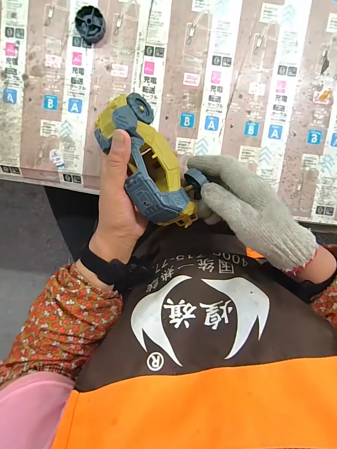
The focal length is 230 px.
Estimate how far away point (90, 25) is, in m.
0.307
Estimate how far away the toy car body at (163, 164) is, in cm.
28.6
